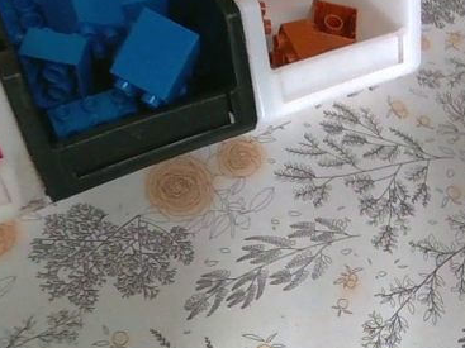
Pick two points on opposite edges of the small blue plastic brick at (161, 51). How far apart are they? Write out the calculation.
Real span ≈ 4.1 cm
Edge pixels: (141, 93), (176, 23)
Apparent span = √((176 − 141)² + (93 − 23)²) = 78 px
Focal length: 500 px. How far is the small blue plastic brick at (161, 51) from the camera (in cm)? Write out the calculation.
Distance = focal length × real span ÷ apparent span = 500 × 4.1 ÷ 78 = 26.3 cm
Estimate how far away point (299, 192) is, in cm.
29.9
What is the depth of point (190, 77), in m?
0.310
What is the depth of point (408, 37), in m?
0.306
